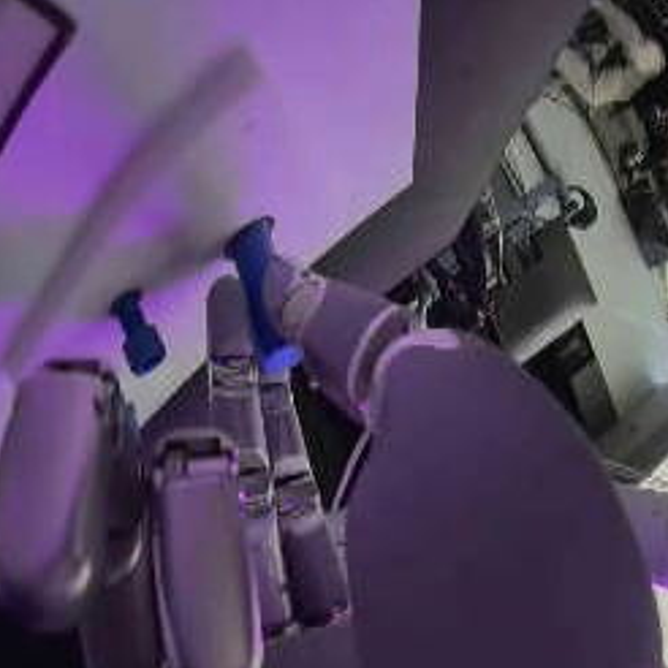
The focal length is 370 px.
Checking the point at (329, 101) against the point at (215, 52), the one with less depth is the point at (215, 52).
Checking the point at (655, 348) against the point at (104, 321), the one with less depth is the point at (104, 321).
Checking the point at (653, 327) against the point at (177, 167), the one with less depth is the point at (177, 167).
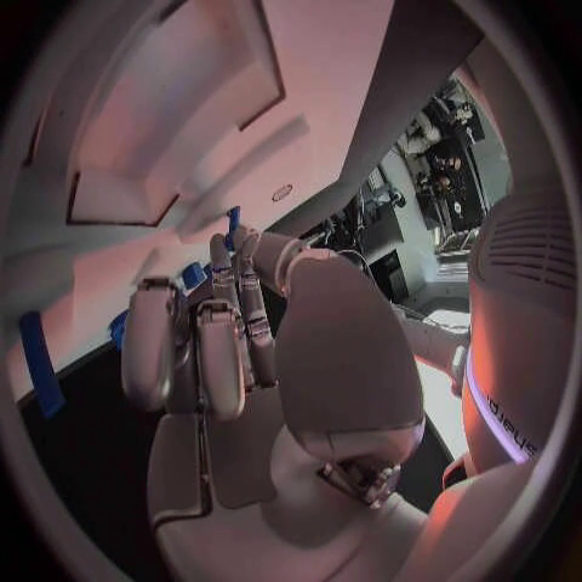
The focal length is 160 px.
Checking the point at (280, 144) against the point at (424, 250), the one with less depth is the point at (280, 144).
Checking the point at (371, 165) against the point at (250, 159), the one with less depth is the point at (250, 159).
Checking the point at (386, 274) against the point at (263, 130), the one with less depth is the point at (263, 130).
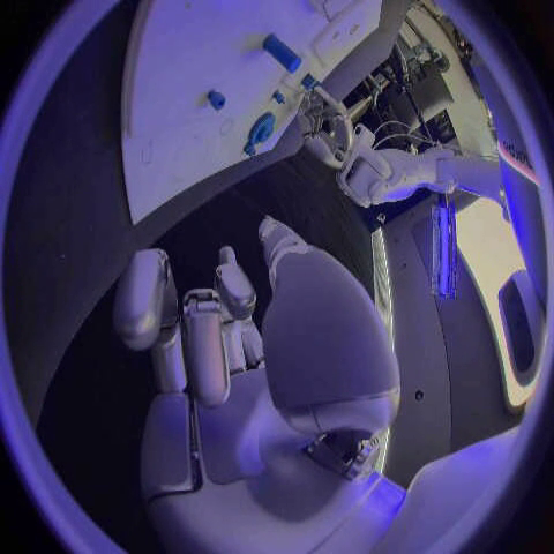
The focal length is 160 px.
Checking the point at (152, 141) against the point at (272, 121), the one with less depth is the point at (152, 141).
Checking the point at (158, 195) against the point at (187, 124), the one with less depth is the point at (187, 124).
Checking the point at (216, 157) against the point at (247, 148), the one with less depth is the point at (216, 157).
